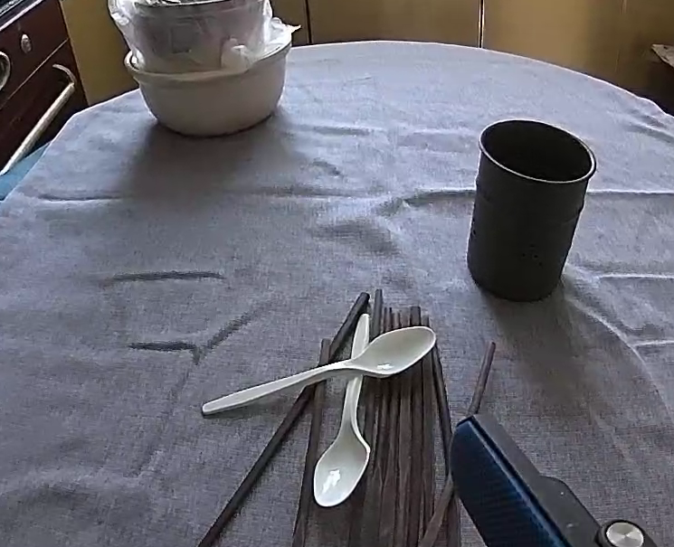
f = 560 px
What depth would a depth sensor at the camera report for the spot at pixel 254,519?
26.8cm
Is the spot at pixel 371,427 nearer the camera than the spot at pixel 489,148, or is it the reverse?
the spot at pixel 371,427
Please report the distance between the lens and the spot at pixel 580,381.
33.2cm
